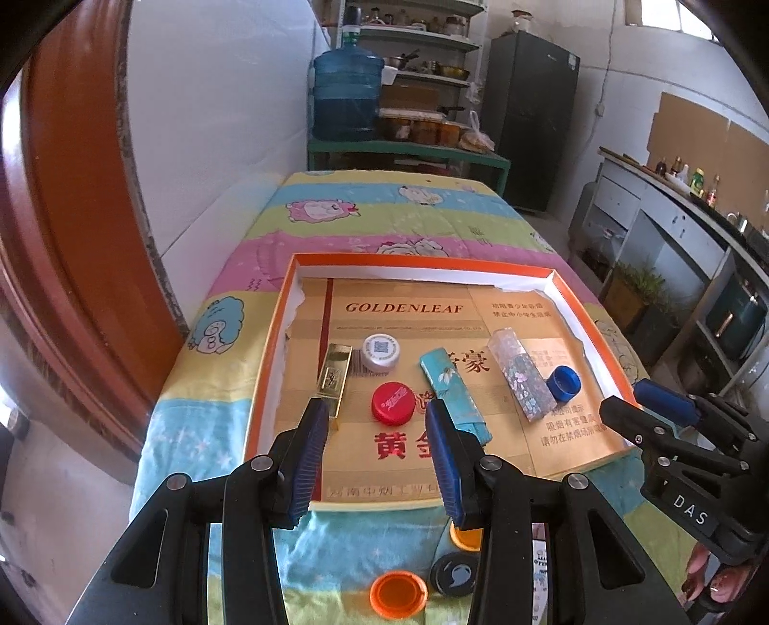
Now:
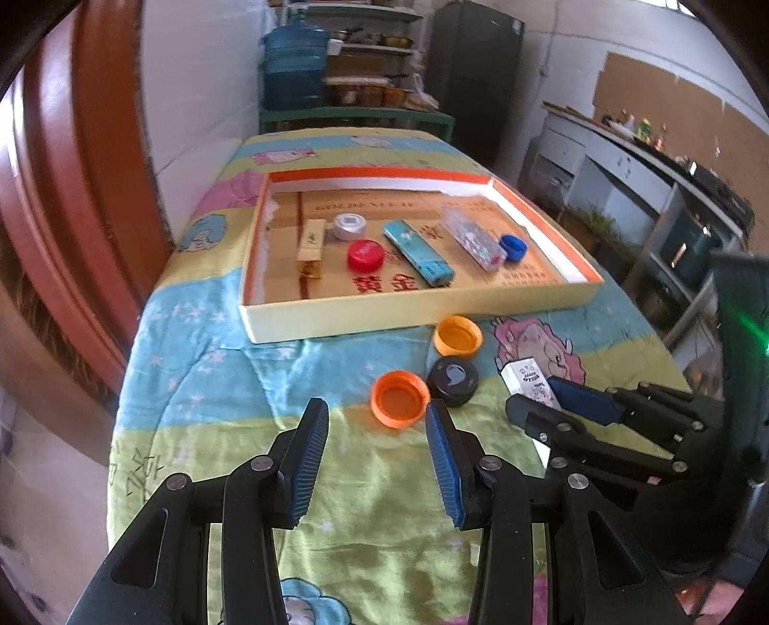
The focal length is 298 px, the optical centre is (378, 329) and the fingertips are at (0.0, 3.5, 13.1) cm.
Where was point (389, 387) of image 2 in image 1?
[390, 581]
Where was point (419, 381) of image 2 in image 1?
[421, 582]
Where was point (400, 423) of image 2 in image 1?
[394, 614]
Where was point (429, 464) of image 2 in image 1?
out of view
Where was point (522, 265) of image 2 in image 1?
[570, 405]
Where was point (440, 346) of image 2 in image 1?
[454, 537]
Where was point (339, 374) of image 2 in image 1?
[342, 559]
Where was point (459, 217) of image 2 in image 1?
[511, 339]
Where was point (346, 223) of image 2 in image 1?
[376, 351]
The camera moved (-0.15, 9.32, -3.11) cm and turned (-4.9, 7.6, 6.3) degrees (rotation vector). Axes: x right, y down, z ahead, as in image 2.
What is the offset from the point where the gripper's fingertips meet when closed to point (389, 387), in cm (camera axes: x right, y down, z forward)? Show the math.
Same point in image 1: (390, 581)
Lens distortion: too large to triangulate
Estimated depth: about 15.9 cm
Right of the camera = (x - centre x) * depth / focal length = (389 - 378) * 15.9 / 298 = 0.6 cm
Down from the camera = (y - centre y) * depth / focal length = (387 - 329) * 15.9 / 298 = 3.1 cm
Offset = (right, down, depth) - fingertips = (0.6, 3.1, 15.9) - (0.0, 3.5, 13.1) = (0.6, -0.4, 2.8) cm
Would the fingertips close on that exact spot? no
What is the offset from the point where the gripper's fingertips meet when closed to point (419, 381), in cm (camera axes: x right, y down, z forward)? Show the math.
Same point in image 1: (421, 582)
Lens distortion: too large to triangulate
Estimated depth: about 15.8 cm
Right of the camera = (x - centre x) * depth / focal length = (419 - 378) * 15.8 / 298 = 2.2 cm
Down from the camera = (y - centre y) * depth / focal length = (381 - 329) * 15.8 / 298 = 2.8 cm
Offset = (right, down, depth) - fingertips = (2.2, 2.8, 15.8) - (0.0, 3.5, 13.1) = (2.2, -0.7, 2.7) cm
Would the fingertips close on that exact spot? no
